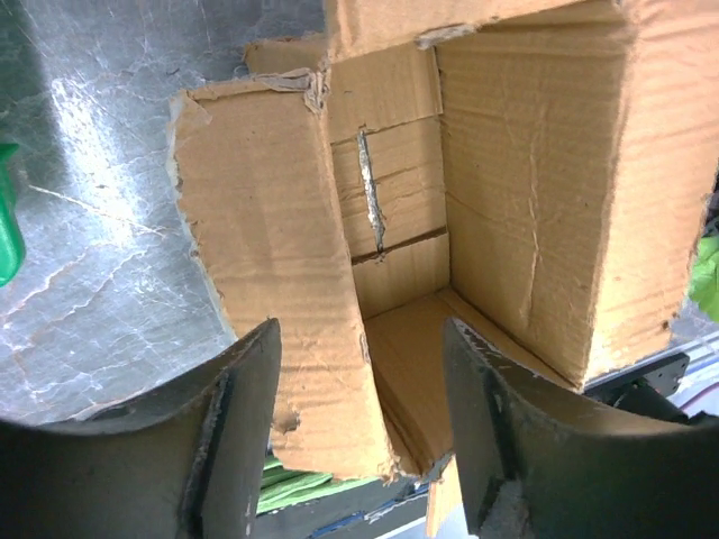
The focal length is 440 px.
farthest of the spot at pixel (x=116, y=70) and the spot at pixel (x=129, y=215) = spot at pixel (x=129, y=215)
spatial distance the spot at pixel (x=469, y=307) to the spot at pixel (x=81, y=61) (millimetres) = 274
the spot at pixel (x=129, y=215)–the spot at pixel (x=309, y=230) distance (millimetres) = 157
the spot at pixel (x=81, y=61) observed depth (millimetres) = 206
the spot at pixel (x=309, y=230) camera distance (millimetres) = 141
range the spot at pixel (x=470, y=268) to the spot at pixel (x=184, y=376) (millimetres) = 245
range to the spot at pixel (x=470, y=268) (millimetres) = 311
